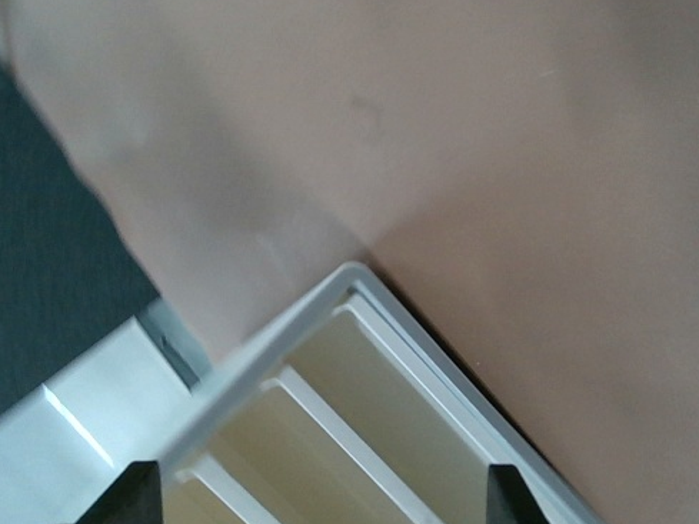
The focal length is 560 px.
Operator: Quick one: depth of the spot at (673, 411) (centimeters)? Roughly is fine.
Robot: 27 centimeters.
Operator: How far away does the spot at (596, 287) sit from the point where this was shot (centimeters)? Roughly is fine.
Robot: 25 centimeters.
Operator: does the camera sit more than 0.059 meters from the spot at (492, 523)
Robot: Yes.
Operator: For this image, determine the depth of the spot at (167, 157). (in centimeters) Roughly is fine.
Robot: 47 centimeters.
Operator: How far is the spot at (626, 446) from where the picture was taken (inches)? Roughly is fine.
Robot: 12 inches.
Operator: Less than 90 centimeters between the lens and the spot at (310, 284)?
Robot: Yes.
